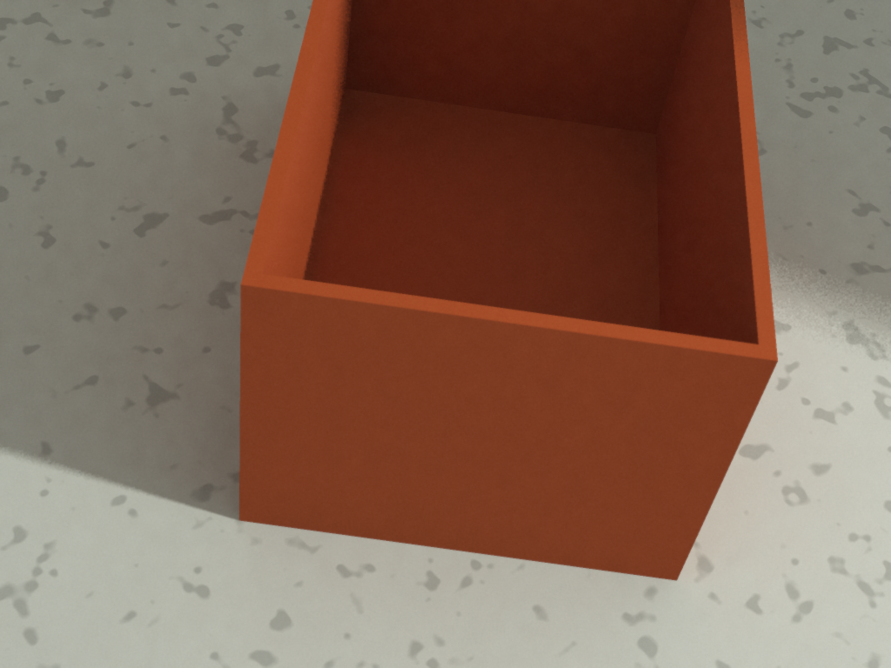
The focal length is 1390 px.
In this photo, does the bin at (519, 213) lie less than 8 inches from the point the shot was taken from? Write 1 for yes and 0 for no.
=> 0
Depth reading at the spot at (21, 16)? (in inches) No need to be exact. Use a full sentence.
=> The depth of the spot at (21, 16) is 17 inches.
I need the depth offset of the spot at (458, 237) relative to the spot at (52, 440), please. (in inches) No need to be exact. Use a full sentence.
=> How much farther the spot at (458, 237) is than the spot at (52, 440) from the camera: 2 inches.
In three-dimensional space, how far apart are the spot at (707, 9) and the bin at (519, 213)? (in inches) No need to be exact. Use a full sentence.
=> The Euclidean distance from the spot at (707, 9) to the bin at (519, 213) measures 3 inches.
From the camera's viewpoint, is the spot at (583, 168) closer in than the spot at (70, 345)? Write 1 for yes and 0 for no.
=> 0
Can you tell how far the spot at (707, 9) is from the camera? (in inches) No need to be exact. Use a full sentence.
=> Looking through the camera, the spot at (707, 9) is about 15 inches away.
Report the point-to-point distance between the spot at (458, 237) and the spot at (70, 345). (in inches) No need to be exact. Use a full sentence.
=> distance from the spot at (458, 237) to the spot at (70, 345) is roughly 4 inches
